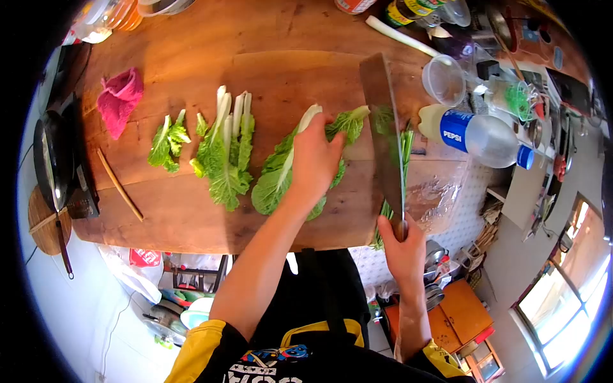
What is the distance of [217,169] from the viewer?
318 millimetres

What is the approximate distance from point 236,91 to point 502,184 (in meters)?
2.450

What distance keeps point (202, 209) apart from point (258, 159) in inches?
6.98

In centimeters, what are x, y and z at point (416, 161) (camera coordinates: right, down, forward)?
(22.6, -7.8, 40.6)

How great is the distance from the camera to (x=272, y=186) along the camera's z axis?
1.181ft

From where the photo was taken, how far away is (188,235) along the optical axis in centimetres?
40.4

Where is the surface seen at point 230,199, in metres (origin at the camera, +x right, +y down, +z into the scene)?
(-0.170, 0.008, 0.352)

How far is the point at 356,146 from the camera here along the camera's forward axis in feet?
1.229

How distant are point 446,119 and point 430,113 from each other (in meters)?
0.055

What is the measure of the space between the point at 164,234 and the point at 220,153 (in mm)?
306

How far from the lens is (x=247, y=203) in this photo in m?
0.383

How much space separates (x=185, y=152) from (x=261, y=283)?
290 millimetres

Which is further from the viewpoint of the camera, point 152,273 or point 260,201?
point 152,273

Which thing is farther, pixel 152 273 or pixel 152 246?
pixel 152 273

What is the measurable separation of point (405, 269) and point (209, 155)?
0.374m

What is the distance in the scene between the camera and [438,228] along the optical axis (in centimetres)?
52.9

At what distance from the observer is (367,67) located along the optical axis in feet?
0.969

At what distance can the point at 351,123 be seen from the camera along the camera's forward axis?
0.308 metres

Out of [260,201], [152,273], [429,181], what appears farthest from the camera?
[152,273]

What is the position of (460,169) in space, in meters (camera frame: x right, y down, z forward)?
(0.398, -0.074, 0.441)

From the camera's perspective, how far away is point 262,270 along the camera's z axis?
0.740 ft

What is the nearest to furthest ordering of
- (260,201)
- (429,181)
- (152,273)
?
1. (260,201)
2. (429,181)
3. (152,273)

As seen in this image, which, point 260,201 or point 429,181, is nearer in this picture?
point 260,201
